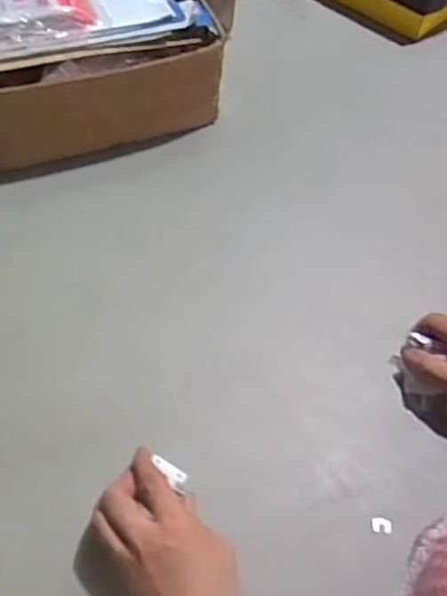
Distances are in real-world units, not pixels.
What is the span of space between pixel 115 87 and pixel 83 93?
0.040 m

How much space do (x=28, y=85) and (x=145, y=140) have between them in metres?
0.174

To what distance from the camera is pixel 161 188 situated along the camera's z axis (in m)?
0.849

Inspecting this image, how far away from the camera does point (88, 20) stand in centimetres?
74.0

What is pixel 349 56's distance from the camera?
1018mm

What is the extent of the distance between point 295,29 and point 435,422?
683mm

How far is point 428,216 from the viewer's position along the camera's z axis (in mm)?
849

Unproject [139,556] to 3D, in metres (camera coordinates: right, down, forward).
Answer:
(-0.063, 0.188, 0.501)

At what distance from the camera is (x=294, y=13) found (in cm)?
106.7

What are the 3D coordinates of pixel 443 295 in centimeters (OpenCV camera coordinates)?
(24.7, -0.4, 77.3)

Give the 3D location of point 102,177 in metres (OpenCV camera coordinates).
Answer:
(-0.153, -0.153, 0.821)

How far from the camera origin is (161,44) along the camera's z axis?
765 mm

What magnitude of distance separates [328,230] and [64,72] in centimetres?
37.9

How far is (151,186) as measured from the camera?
0.843m

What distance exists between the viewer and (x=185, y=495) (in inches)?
22.84

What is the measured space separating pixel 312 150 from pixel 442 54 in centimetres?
28.5

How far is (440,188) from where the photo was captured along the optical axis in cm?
87.1

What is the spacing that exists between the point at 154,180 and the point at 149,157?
3.1 cm
